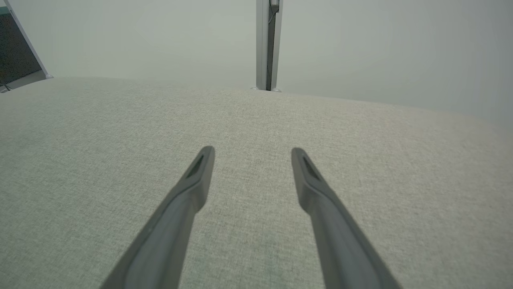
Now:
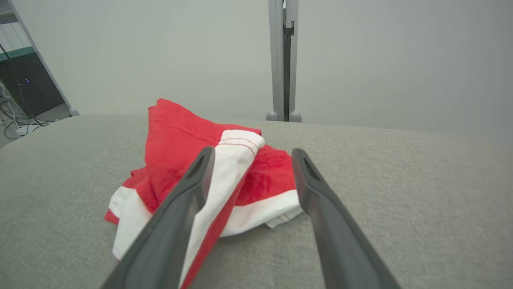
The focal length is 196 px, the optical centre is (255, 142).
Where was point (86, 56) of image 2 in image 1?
[67, 20]
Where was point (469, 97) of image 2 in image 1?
[429, 85]
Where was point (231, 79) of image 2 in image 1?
[216, 53]
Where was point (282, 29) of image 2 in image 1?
[268, 9]
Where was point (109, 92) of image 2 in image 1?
[90, 58]
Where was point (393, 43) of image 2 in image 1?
[367, 30]
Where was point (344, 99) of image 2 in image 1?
[321, 80]
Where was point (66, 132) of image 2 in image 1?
[50, 89]
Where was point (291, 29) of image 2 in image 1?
[277, 7]
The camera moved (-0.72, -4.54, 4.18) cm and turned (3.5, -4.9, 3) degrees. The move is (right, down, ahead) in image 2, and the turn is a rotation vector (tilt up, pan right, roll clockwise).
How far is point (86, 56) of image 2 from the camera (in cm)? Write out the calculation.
Match in image 1: (67, 20)
Lens distortion: too large to triangulate
Depth by eye ≈ 72.4 cm
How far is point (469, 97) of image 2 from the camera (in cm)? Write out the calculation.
Match in image 1: (429, 85)
Lens distortion: too large to triangulate
Depth by eye ≈ 47.9 cm
